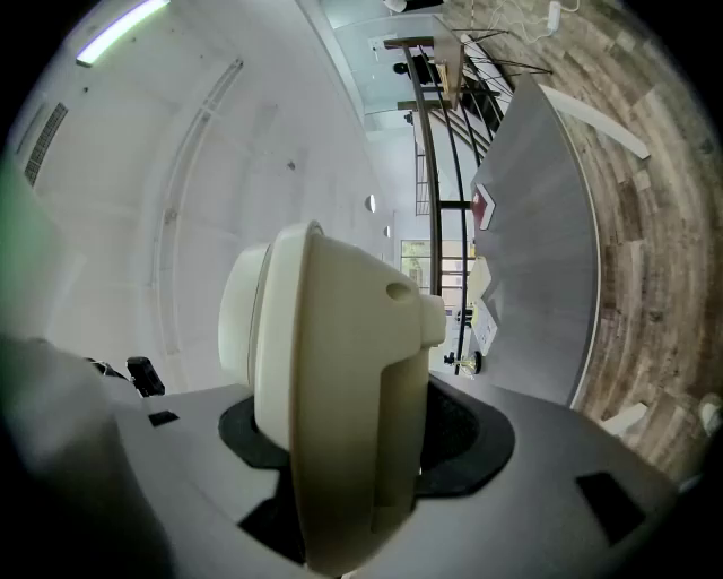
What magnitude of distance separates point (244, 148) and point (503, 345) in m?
3.961

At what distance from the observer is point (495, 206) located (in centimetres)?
65.8

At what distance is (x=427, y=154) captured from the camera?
1.130 meters

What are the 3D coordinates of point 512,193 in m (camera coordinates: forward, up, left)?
(0.492, 0.369, -0.586)

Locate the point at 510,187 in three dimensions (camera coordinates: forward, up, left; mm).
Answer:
(499, 405, -589)

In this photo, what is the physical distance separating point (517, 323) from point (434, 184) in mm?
1105

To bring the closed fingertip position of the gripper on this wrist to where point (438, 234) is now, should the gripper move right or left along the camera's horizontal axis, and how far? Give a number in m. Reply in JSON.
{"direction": "right", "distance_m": 0.547}

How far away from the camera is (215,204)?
72.41 inches

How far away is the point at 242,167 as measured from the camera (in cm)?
212.3

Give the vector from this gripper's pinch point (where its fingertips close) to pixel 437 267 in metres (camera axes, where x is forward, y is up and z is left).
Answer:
(1.028, 0.195, -0.527)

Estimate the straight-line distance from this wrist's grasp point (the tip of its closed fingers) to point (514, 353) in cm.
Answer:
71.3

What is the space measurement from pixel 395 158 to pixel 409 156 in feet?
1.392

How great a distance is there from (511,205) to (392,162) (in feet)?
18.207

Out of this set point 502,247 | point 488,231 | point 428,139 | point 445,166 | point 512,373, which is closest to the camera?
point 512,373

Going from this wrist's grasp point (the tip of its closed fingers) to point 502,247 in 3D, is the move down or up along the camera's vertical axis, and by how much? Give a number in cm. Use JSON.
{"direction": "up", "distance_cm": 23.5}

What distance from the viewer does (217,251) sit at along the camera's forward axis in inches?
78.53

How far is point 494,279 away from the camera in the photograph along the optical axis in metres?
0.713

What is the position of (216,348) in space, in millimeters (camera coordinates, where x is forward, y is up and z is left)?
(1939, -886, 2133)

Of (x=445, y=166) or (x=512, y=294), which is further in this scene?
(x=445, y=166)

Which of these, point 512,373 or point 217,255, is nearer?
point 512,373

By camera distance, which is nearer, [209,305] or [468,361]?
[468,361]

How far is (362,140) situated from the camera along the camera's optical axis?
12.385 ft

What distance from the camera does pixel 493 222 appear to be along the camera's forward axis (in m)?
0.703

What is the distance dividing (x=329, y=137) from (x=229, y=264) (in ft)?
12.752

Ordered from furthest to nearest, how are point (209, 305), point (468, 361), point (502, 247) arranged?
point (209, 305) > point (468, 361) > point (502, 247)

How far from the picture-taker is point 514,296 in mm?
531

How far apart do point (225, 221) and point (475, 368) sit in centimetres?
331.5
